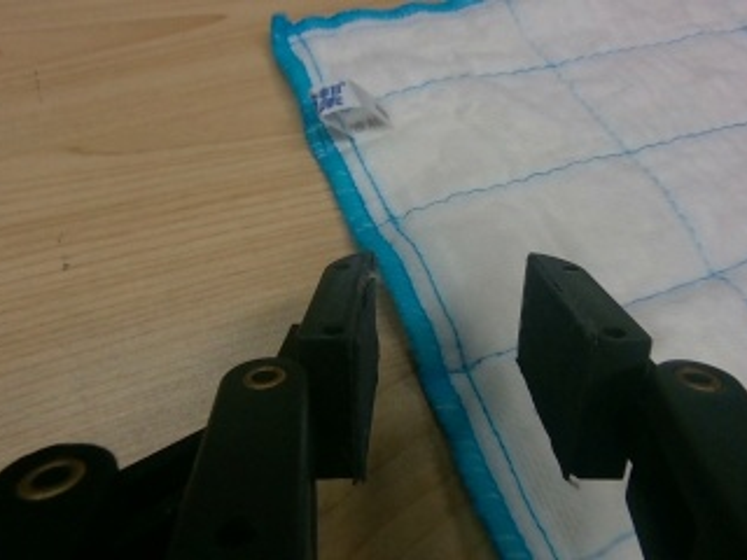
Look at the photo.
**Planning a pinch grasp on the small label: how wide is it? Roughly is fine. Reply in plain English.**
Probably around 20 mm.

